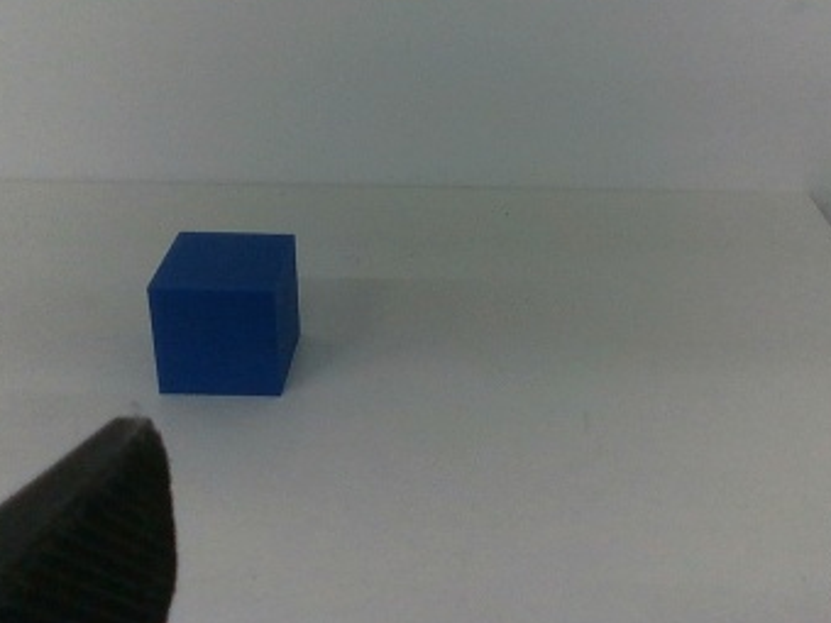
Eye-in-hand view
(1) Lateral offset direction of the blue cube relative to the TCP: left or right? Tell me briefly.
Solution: It's left for the blue cube.
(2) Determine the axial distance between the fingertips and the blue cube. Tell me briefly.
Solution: Still 0.298 meters.
